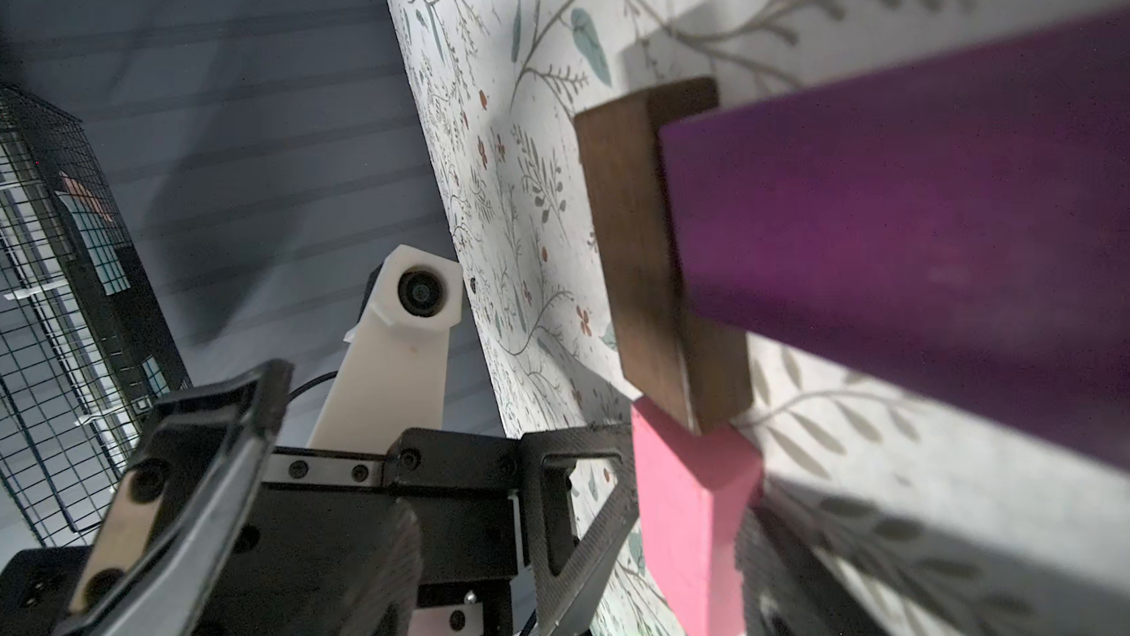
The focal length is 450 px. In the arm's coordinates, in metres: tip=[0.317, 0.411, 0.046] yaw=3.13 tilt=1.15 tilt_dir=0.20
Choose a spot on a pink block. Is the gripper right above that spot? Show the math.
Pink block: pixel (695, 474)
Spot straight below the gripper: (724, 461)
Offset right in the picture ≈ 0.005 m, after correcting for the viewing angle (in raw pixels, the point is left of the landing spot)
Offset up in the picture ≈ 0.013 m, after correcting for the viewing angle (in raw pixels, the point is below the landing spot)
Picture right, in the arm's axes = (cos(yaw), sin(yaw)) = (cos(3.13), sin(3.13)) = (-1.000, 0.012)
Picture up, in the arm's axes = (-sin(yaw), cos(yaw)) = (-0.012, -1.000)
Move = offset right * picture right + offset up * picture up = 0.005 * (-1.000, 0.012) + 0.013 * (-0.012, -1.000) = (-0.005, -0.013) m
Goal = tip + move = (0.317, 0.411) + (-0.005, -0.013) = (0.312, 0.398) m
Distance to move = sqrt((-0.005)^2 + (-0.013)^2) = 0.014 m
Lined up (within 0.02 m)? 0.014 < 0.02, so yes
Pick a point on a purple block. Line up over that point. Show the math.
Purple block: pixel (973, 222)
Spot straight below the gripper: (724, 461)
Offset right in the picture ≈ 0.025 m
Offset up in the picture ≈ 0.079 m
Picture right, in the arm's axes = (cos(yaw), sin(yaw)) = (cos(3.13), sin(3.13)) = (-1.000, 0.012)
Picture up, in the arm's axes = (-sin(yaw), cos(yaw)) = (-0.012, -1.000)
Move = offset right * picture right + offset up * picture up = 0.025 * (-1.000, 0.012) + 0.079 * (-0.012, -1.000) = (-0.026, -0.079) m
Goal = tip + move = (0.317, 0.411) + (-0.026, -0.079) = (0.291, 0.332) m
Distance to move = sqrt((-0.026)^2 + (-0.079)^2) = 0.083 m
Lined up to begin with (within 0.02 m)? 0.083 >= 0.02, so no
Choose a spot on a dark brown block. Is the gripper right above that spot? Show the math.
Dark brown block: pixel (682, 354)
Spot straight below the gripper: (724, 461)
Offset right in the picture ≈ -0.004 m
Offset up in the picture ≈ 0.037 m
Picture right, in the arm's axes = (cos(yaw), sin(yaw)) = (cos(3.13), sin(3.13)) = (-1.000, 0.012)
Picture up, in the arm's axes = (-sin(yaw), cos(yaw)) = (-0.012, -1.000)
Move = offset right * picture right + offset up * picture up = -0.004 * (-1.000, 0.012) + 0.037 * (-0.012, -1.000) = (0.004, -0.037) m
Goal = tip + move = (0.317, 0.411) + (0.004, -0.037) = (0.321, 0.374) m
Distance to move = sqrt(0.004^2 + (-0.037)^2) = 0.037 m
Lined up (within 0.02 m)? 0.037 >= 0.02, so no
